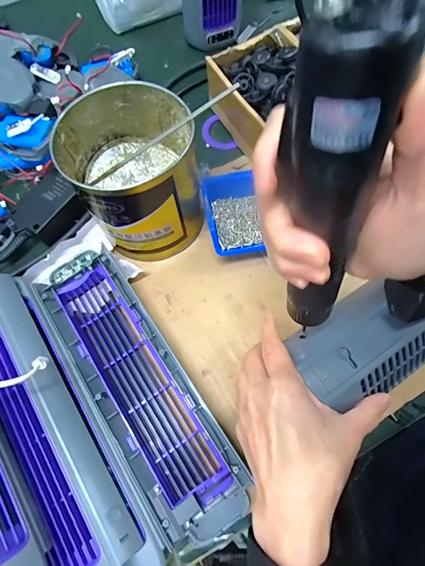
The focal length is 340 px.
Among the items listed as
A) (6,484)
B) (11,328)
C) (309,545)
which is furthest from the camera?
(11,328)

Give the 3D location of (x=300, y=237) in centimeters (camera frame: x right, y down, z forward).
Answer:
(4.4, -2.3, 17.0)

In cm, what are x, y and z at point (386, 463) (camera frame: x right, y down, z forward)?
(17.9, 18.6, 35.2)

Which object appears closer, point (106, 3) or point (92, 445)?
point (92, 445)

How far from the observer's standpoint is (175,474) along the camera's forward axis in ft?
0.979

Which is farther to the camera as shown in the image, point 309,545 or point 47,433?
point 47,433

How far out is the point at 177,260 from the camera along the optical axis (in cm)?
38.2

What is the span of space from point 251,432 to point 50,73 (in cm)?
48.9

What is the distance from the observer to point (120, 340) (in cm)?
34.4

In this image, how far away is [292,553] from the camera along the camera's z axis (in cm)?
20.5

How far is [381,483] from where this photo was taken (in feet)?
1.134

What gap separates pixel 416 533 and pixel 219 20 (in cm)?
64.1

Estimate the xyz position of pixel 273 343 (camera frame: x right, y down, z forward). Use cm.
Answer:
(4.9, 4.9, 27.5)

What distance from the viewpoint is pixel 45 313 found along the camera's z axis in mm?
342

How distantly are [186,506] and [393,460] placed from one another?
219mm

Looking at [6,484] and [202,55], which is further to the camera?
[202,55]

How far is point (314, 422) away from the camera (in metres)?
0.235

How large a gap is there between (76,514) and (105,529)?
2.5 centimetres

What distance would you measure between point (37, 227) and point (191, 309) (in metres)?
0.187

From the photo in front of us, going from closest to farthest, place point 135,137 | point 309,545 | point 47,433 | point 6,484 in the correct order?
point 309,545, point 6,484, point 47,433, point 135,137

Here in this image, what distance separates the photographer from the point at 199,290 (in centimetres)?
36.8

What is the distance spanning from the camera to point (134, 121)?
0.353 metres

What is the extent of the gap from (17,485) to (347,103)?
12.15 inches
